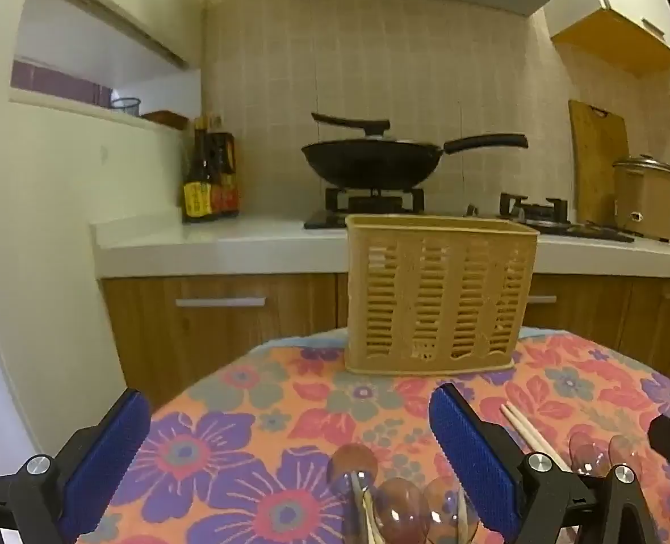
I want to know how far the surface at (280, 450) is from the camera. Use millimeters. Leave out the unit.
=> 227
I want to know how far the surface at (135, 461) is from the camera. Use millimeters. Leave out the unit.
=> 195
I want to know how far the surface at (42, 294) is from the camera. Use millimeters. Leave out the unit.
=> 353
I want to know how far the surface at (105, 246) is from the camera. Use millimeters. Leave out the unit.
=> 492
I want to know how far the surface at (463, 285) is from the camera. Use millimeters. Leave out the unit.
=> 305
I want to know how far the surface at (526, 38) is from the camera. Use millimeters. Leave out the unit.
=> 910
